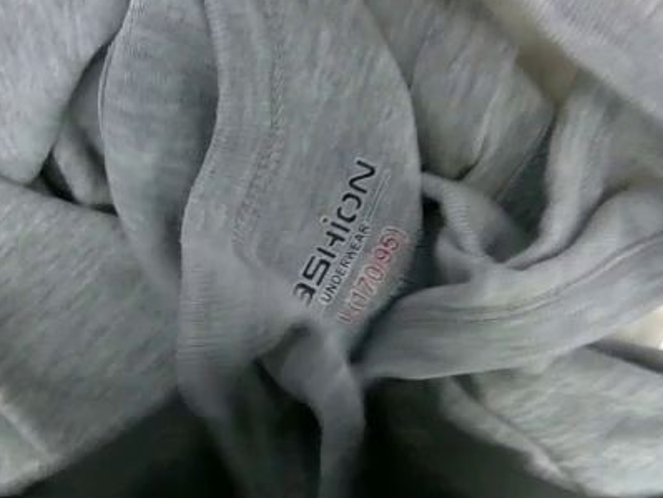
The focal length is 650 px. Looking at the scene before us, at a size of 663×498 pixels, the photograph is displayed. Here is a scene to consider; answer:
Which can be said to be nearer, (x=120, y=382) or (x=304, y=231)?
(x=304, y=231)

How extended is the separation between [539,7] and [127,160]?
0.07 m

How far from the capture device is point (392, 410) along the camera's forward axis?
0.343ft

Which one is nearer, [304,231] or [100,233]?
[304,231]

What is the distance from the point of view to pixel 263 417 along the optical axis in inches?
4.34

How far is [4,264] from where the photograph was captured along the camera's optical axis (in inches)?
4.99

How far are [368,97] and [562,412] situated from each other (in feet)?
0.24

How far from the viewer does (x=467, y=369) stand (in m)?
0.12

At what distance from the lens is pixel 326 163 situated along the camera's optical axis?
0.11m

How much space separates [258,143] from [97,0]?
0.04 metres

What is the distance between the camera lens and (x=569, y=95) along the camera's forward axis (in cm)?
11.4

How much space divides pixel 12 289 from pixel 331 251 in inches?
2.64

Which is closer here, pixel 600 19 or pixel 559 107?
pixel 600 19

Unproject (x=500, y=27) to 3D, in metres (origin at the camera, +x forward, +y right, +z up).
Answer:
(0.119, 0.030, 0.039)

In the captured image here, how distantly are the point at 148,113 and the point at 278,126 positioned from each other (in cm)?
2.8

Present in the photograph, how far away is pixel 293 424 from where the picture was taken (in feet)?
0.37

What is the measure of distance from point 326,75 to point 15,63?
0.06 meters

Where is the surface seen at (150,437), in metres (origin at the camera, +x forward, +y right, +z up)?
(0.092, -0.027, -0.028)

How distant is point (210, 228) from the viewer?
10.1 centimetres

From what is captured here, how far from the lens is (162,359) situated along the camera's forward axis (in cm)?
12.8

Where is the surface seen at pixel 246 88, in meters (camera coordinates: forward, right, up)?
(0.103, -0.013, 0.025)
